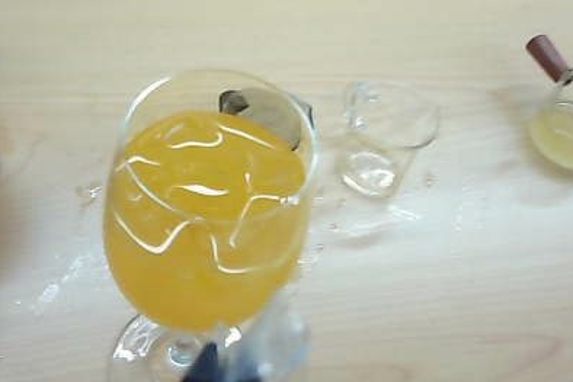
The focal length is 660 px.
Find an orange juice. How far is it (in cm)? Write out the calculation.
Position in the image: (207, 217)
Opposite edges: (191, 330), (218, 113)
Span in pixels = √((218 - 191)² + (330 - 113)²) = 219 px
Actual span ≈ 8.1 cm
Distance from the camera = focal length × actual span / span in pixels = 660 × 8.1 / 219 = 24.4 cm
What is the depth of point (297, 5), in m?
0.58
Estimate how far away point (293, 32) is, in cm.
56.0
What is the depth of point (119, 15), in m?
0.54
